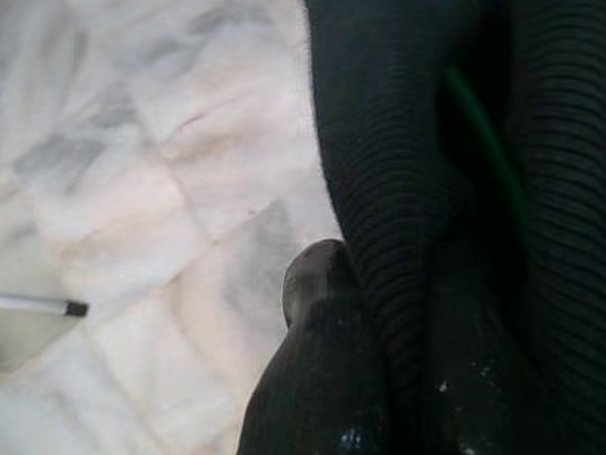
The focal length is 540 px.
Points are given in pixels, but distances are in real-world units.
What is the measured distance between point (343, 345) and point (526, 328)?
0.025m

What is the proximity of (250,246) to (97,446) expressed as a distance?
0.397 metres

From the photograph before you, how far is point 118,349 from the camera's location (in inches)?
33.92

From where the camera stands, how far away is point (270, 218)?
2.678 ft

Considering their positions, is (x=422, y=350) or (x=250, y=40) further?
(x=250, y=40)

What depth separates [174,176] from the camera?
2.862ft

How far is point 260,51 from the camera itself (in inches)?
33.69

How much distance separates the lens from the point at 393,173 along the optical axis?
72mm

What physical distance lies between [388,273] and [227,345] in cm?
77.2

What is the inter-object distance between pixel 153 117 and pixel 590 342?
35.42 inches

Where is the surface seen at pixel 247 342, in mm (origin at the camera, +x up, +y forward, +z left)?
(-171, 800, 81)

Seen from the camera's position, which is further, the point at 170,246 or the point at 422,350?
the point at 170,246

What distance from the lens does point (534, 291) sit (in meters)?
0.066

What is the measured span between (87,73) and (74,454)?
2.050 ft

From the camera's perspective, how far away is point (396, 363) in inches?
2.41

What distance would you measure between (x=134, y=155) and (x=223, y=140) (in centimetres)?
15.6

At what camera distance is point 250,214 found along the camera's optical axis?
0.827 m

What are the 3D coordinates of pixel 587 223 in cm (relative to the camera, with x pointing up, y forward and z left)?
(0.1, 6.5, -3.5)

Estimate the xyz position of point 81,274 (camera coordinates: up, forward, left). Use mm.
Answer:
(-78, 900, 360)

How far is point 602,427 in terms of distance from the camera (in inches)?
2.42
